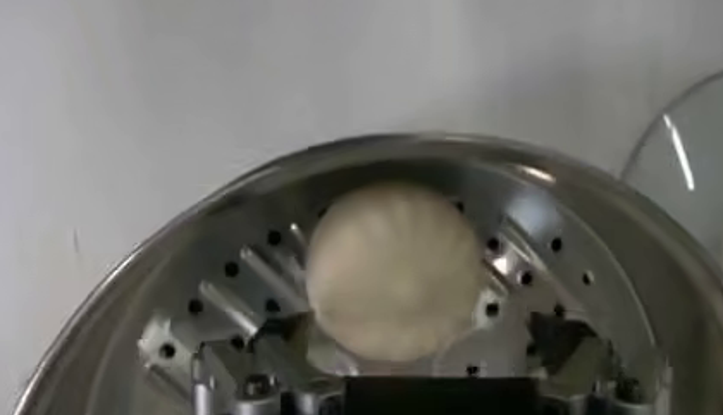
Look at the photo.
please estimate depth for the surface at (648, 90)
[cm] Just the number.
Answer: 42.9
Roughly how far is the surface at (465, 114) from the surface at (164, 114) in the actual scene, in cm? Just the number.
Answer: 21.2
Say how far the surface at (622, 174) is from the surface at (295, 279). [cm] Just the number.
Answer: 29.5
